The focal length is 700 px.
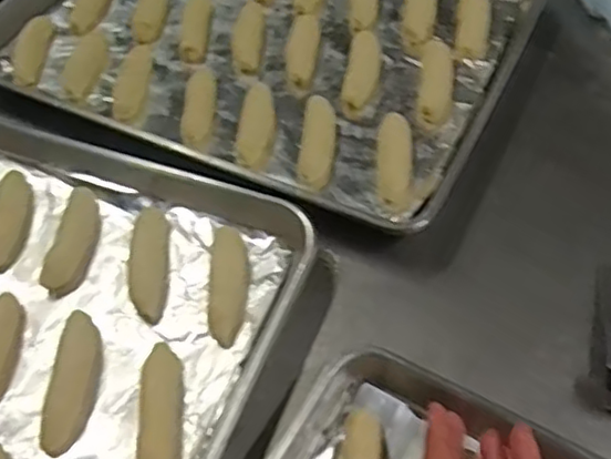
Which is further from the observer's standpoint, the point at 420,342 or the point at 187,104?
the point at 187,104

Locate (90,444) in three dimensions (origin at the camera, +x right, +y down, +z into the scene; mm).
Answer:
(-131, 130, 435)

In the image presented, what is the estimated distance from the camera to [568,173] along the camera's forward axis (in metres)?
0.53

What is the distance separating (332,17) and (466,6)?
12.4 centimetres

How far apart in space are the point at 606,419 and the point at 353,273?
0.604ft

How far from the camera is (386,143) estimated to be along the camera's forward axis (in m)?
0.54

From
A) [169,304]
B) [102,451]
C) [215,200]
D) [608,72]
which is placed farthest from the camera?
[608,72]

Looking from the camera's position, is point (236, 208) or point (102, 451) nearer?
point (102, 451)

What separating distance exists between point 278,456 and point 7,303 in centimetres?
22.1

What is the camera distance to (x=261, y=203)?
20.50 inches

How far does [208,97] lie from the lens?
23.30 inches

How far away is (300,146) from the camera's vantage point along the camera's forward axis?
0.55 metres

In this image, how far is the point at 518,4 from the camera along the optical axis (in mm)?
640

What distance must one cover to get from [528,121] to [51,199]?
0.38 meters

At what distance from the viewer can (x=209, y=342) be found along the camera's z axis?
1.527 ft

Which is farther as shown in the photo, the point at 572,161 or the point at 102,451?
the point at 572,161

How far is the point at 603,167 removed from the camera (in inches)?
20.98

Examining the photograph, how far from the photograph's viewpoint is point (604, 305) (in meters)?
0.47

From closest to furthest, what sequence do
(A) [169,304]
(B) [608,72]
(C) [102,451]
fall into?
(C) [102,451]
(A) [169,304]
(B) [608,72]

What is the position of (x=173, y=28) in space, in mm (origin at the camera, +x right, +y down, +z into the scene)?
(-124, -189, 659)

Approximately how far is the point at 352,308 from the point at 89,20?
15.62 inches

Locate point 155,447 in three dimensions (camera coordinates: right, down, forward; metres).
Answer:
(-0.088, 0.128, 0.419)

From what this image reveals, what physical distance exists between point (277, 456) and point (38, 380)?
0.18 m
